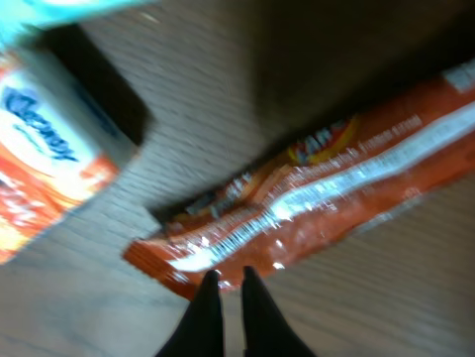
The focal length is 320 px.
### The orange snack bar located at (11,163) would vanish from the frame earliest under a pan in which direction, left or right? Format: JSON
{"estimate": "right"}

### If this photo were printed on thin paper and viewed from the back against a light, which side would the packet located at (389,154) be on, right or left? Format: JSON
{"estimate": "left"}

### Reading across the image the way English is read, which one comes earlier, the orange snack bar or the packet located at (389,154)? Format: JSON
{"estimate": "the orange snack bar"}

